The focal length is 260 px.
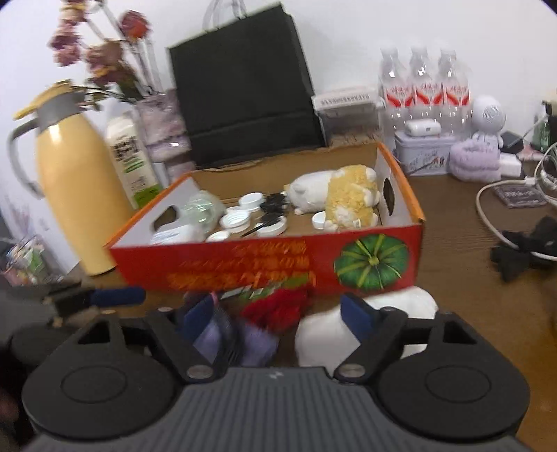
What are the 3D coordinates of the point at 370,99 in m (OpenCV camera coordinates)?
(0.134, -0.196, 0.326)

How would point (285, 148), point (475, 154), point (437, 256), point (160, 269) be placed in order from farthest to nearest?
point (285, 148)
point (475, 154)
point (160, 269)
point (437, 256)

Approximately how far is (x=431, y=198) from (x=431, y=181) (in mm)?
60

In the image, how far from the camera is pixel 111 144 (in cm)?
45.6

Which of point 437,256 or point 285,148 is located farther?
point 285,148

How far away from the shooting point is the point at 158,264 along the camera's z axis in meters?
0.243

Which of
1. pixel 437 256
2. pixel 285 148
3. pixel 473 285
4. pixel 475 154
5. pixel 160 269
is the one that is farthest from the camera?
pixel 285 148

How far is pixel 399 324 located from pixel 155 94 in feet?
1.820

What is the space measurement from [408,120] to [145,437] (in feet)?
1.706

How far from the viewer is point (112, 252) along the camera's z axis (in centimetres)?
25.3

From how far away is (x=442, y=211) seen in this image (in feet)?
0.937

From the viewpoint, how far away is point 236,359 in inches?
6.86

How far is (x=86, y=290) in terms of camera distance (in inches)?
6.64

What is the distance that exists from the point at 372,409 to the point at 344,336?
0.132m

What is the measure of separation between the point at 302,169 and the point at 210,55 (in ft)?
0.901

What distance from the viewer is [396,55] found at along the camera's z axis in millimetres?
370

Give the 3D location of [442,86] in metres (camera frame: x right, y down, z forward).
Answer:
(0.307, -0.276, 0.357)

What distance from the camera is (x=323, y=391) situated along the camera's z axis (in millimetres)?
48

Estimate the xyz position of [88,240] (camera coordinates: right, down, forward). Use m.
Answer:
(-0.292, 0.011, 0.321)

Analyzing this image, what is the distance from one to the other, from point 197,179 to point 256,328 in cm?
32.6

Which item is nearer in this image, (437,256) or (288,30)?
(437,256)

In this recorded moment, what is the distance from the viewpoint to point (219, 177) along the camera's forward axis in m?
0.429

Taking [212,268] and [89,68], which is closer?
[212,268]
